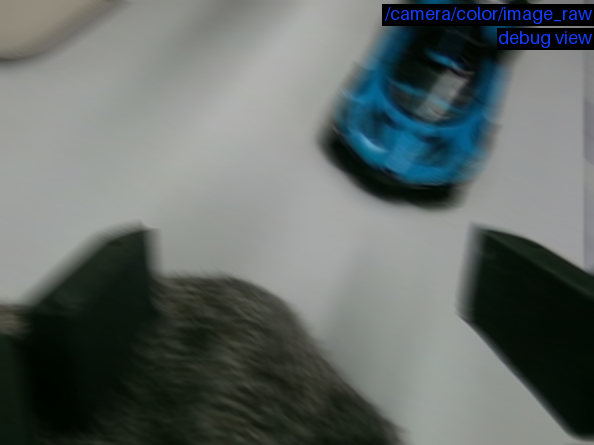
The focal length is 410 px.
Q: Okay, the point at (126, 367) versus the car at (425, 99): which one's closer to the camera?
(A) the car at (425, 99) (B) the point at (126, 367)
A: B
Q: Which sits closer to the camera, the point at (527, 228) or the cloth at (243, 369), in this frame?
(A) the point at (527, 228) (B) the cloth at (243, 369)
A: B
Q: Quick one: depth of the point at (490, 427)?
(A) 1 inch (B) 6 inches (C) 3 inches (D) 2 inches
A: B
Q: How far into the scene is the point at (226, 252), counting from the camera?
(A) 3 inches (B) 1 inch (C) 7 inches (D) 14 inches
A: C
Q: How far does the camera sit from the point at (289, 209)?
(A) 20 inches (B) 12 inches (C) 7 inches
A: C
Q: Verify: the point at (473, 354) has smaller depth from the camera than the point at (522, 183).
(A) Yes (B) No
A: A
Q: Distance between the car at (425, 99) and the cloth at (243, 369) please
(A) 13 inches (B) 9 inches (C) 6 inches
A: C
